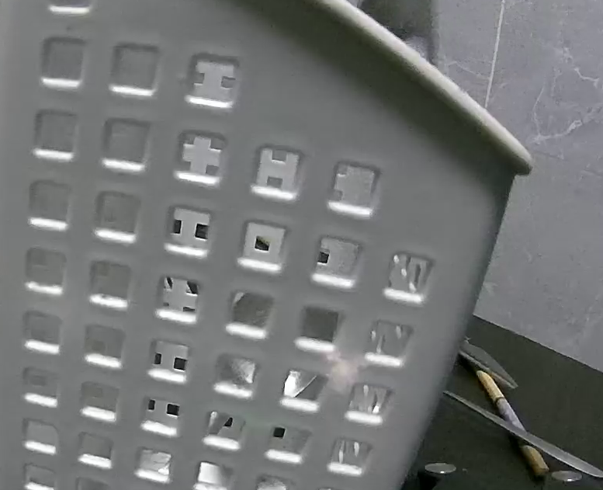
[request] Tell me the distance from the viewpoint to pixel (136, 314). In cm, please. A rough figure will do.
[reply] About 8 cm.
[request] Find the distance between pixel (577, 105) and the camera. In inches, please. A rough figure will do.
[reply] About 16 in.
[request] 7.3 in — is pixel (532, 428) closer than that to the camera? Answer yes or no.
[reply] No.
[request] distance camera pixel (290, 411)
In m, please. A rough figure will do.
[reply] About 0.09 m.
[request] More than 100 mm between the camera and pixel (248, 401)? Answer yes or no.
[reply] No.
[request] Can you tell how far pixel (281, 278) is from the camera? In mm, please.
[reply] About 79 mm.
